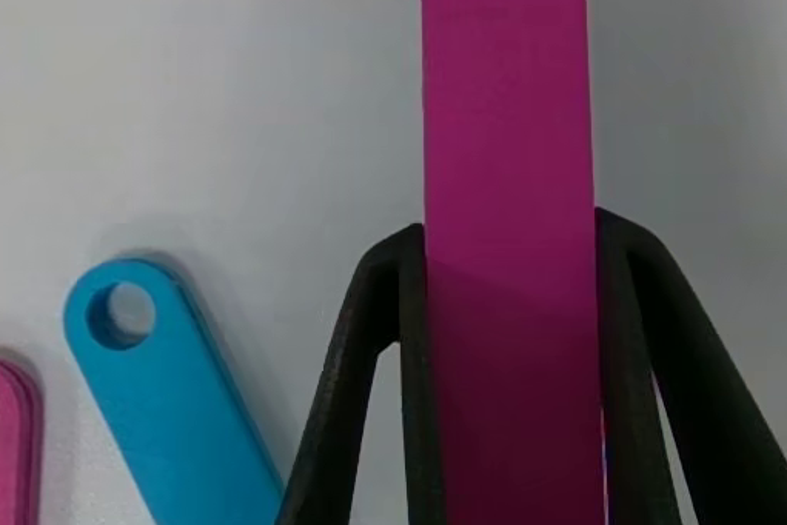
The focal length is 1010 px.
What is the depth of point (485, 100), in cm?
11.5
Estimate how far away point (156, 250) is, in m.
0.158
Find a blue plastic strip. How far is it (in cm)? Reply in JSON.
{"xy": [157, 382], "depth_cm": 14.9}
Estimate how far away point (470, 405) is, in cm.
11.6
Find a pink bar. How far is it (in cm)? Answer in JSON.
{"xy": [507, 105], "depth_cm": 11.5}
